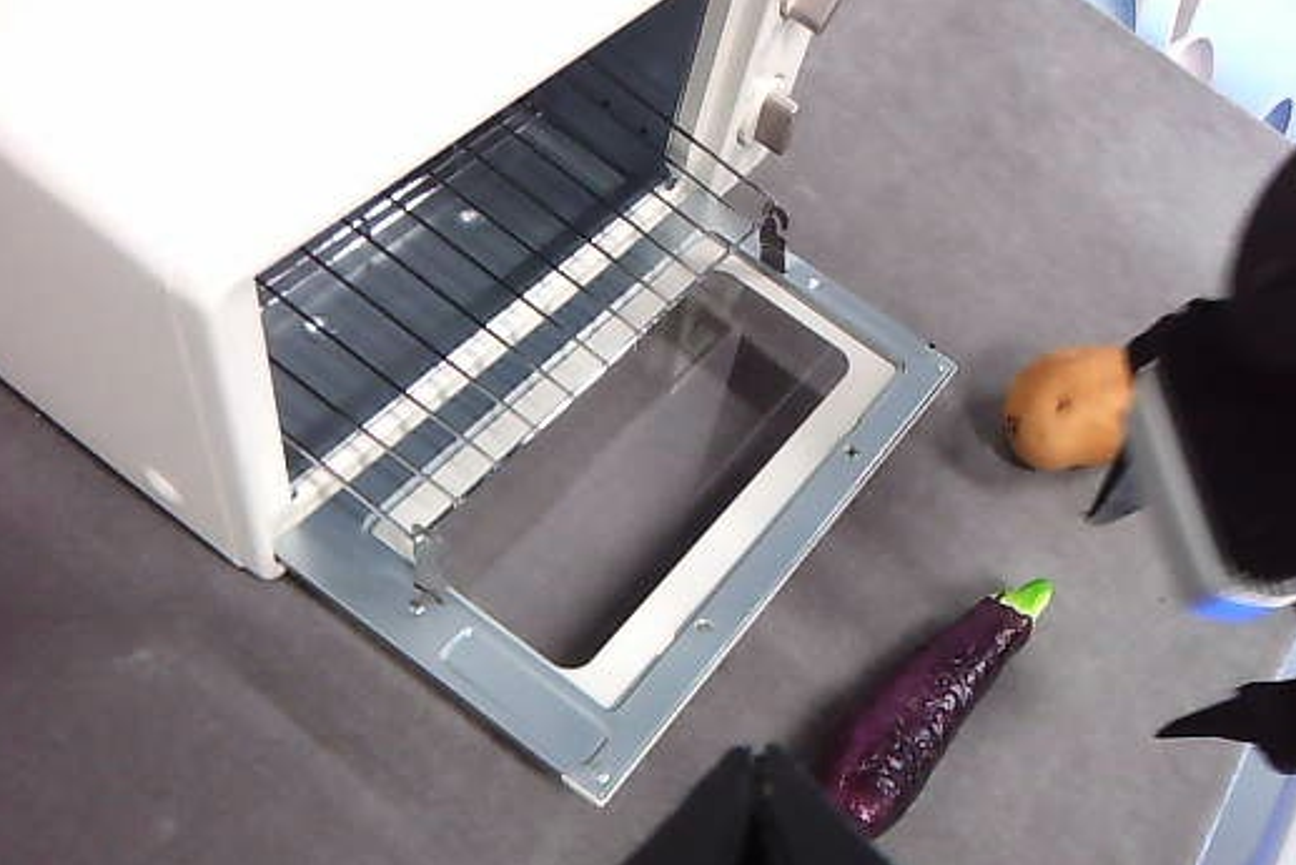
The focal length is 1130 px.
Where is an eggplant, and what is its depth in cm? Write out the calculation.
Position in the image: (928, 708)
Edges: (900, 668), (967, 716)
Size in pixels = √((967 − 900)² + (716 − 668)²) = 82 px
Actual size ≈ 3.6 cm
Distance = focal length × actual size ÷ size in pixels = 1130 × 3.6 ÷ 82 = 49.6 cm
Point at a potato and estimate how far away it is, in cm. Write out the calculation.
Position in the image: (1066, 404)
Edges: (1065, 349), (1073, 470)
Size in pixels = √((1073 − 1065)² + (470 − 349)²) = 121 px
Actual size ≈ 6.2 cm
Distance = focal length × actual size ÷ size in pixels = 1130 × 6.2 ÷ 121 = 57.9 cm
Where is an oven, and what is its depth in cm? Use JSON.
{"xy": [186, 179], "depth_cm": 31.1}
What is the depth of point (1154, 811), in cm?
53.6
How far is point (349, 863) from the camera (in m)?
0.434
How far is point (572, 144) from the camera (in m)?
0.605
